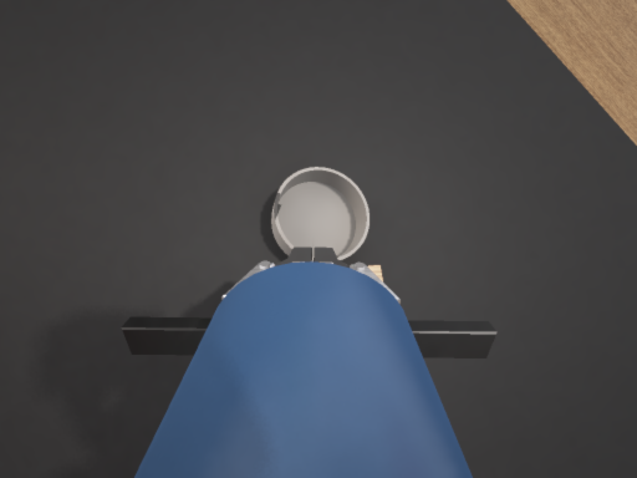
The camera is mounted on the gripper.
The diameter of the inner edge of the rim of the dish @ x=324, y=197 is 57 millimeters.
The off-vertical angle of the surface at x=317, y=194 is 90 degrees.
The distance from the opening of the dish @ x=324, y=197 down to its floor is 17 millimeters.
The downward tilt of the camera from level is 70 degrees.
